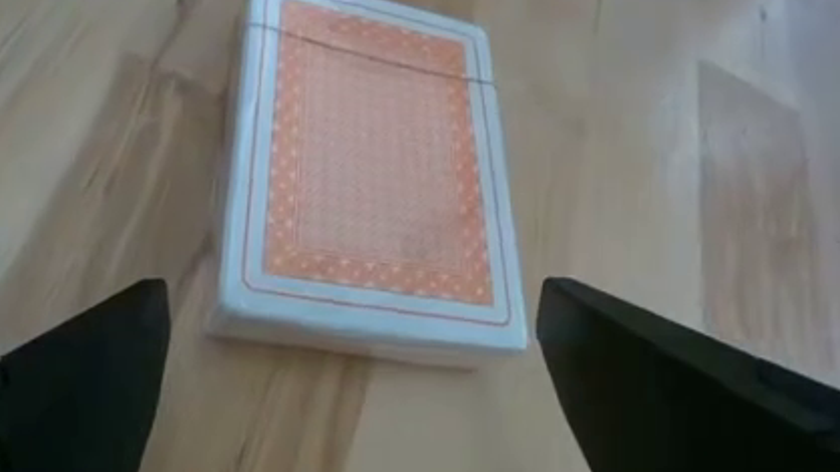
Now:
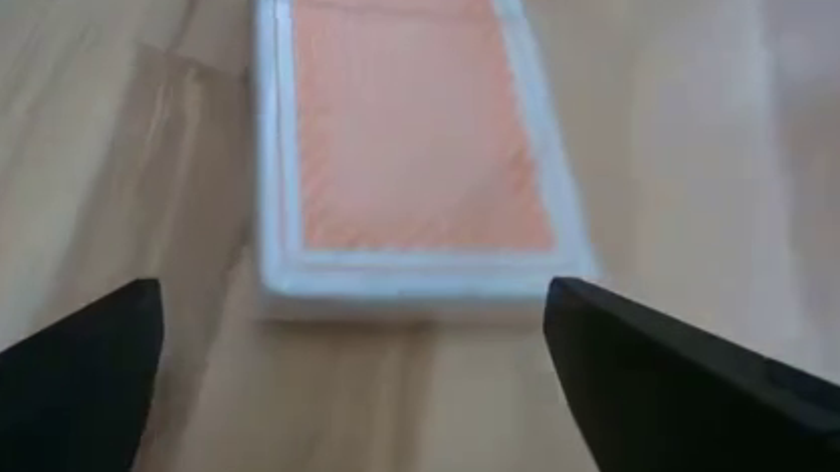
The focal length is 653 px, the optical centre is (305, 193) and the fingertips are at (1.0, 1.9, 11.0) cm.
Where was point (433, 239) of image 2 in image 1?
[383, 278]
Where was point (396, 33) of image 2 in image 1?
[374, 78]
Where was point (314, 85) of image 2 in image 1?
[291, 116]
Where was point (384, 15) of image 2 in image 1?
[365, 59]
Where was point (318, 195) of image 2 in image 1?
[281, 224]
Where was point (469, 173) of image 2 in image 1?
[423, 221]
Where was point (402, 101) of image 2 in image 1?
[371, 144]
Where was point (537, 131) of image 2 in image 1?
[489, 191]
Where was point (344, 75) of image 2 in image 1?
[320, 111]
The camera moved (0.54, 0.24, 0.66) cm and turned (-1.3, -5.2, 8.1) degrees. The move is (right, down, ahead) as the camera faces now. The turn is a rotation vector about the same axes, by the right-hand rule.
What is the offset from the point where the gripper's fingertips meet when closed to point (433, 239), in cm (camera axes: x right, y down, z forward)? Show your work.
Match in image 1: (383, 278)
Lens distortion: small
Without the rotation = (383, 278) rotated by (1.3, 5.2, -8.1) degrees = (454, 248)
Disparity in x = 454 - 433 = 21 px
Pixels from centre = 454 - 305 = 149 px
Depth = (focal length * move right - pixels from centre * move ahead) / disparity = (653 * 0.54 - 149 * 0.66) / 21 = (352.62 - 98.34) / 21 = 254.28 / 21 = 12.1 cm
Right of the camera = (x - centre x) * depth / focal length = (433 - 305) * 12.1 / 653 = 2.4 cm
Down from the camera = (y - centre y) * depth / focal length = (239 - 193) * 12.1 / 653 = 0.9 cm
From the fingertips = (right, down, depth) - fingertips = (2.4, 0.9, 12.1) - (1.0, 1.9, 11.0) = (1.4, -1.0, 1.1) cm
Between the fingers? maybe
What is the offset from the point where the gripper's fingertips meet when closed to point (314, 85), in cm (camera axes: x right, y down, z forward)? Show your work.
Match in image 1: (291, 116)
Lens distortion: small
Without the rotation = (291, 116) rotated by (1.3, 5.2, -8.1) degrees = (338, 99)
Disparity in x = 338 - 314 = 24 px
Pixels from centre = 338 - 305 = 33 px
Depth = (focal length * move right - pixels from centre * move ahead) / disparity = (653 * 0.54 - 33 * 0.66) / 24 = (352.62 - 21.78) / 24 = 330.84 / 24 = 13.8 cm
Right of the camera = (x - centre x) * depth / focal length = (314 - 305) * 13.8 / 653 = 0.2 cm
Down from the camera = (y - centre y) * depth / focal length = (85 - 193) * 13.8 / 653 = -2.3 cm
From the fingertips = (right, down, depth) - fingertips = (0.2, -2.3, 13.8) - (1.0, 1.9, 11.0) = (-0.8, -4.2, 2.8) cm
Between the fingers? no
